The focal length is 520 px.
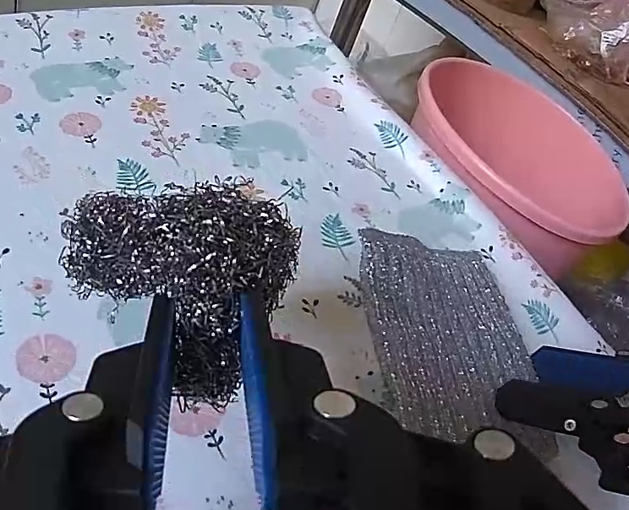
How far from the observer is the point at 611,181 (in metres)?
0.439

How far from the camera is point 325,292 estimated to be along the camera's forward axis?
0.243 metres

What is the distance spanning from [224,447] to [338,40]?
2.201 ft

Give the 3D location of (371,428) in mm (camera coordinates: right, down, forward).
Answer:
(10, 28, 81)

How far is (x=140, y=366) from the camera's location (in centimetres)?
9.1

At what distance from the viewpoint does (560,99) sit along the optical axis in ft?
1.666

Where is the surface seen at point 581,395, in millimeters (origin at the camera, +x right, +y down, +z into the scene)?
(111, 60, 189)

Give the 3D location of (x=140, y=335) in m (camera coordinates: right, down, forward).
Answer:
(-0.066, 0.033, 0.194)

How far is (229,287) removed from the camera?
0.393ft

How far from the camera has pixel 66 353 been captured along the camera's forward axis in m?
0.176

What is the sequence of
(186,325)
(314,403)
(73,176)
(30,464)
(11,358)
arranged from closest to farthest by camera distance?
1. (30,464)
2. (314,403)
3. (186,325)
4. (11,358)
5. (73,176)

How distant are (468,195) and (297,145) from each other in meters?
0.113

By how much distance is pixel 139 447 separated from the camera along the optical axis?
7.6cm

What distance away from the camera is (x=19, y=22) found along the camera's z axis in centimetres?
27.5

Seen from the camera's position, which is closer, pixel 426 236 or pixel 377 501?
pixel 377 501

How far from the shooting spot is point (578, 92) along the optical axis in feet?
1.604

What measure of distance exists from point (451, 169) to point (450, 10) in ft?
1.032

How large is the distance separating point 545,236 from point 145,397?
0.333 m

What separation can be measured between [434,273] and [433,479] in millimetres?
202

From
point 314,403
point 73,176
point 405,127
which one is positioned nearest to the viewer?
point 314,403

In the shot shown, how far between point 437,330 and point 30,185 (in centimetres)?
20.4

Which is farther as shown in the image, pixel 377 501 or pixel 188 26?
pixel 188 26

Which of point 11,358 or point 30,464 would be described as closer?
point 30,464
